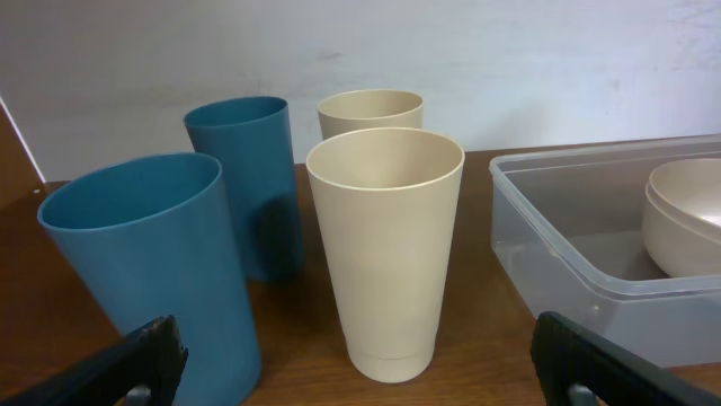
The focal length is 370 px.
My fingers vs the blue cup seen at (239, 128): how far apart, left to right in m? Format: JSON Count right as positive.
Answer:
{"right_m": -0.094}
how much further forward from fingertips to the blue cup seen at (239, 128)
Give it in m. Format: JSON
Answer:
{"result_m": 0.208}
